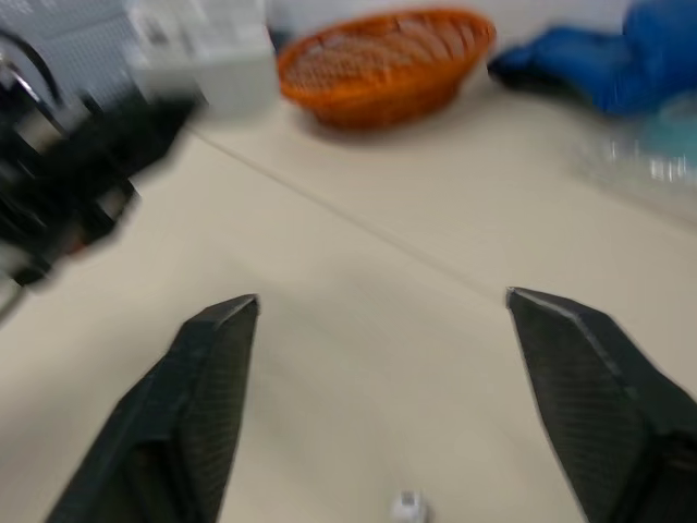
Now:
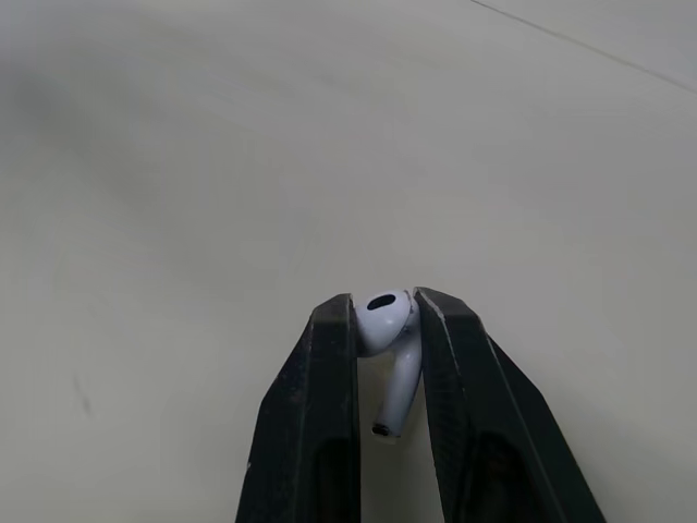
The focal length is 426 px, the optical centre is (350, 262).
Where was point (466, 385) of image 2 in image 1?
on the gripper
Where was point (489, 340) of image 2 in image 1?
on the gripper
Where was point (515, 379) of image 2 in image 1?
on the gripper
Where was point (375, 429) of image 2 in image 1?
on the gripper
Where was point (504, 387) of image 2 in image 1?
on the gripper
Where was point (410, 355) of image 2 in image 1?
out of view
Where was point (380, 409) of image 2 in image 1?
on the gripper
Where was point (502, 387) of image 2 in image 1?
on the gripper
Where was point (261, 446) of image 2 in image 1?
on the gripper
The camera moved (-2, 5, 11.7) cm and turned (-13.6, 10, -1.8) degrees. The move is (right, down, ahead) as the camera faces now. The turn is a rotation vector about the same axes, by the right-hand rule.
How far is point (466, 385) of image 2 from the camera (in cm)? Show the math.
In image 1: it moves with the camera, so can't triangulate
Depth by eye ~ 6.5 cm
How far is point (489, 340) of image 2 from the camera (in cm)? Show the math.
In image 1: it moves with the camera, so can't triangulate
Depth by eye ~ 7.2 cm
